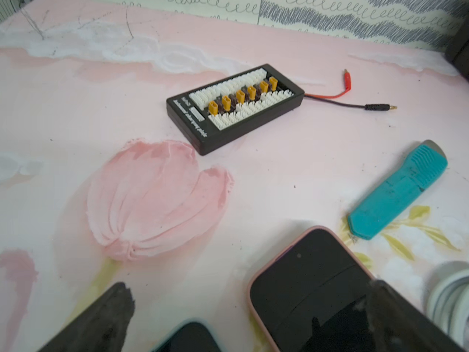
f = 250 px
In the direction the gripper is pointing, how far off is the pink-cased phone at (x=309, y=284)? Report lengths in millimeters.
45 mm
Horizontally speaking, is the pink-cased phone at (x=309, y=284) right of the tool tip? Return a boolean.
true
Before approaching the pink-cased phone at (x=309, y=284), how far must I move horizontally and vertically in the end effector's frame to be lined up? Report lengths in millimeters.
right: 39 mm; down: 54 mm
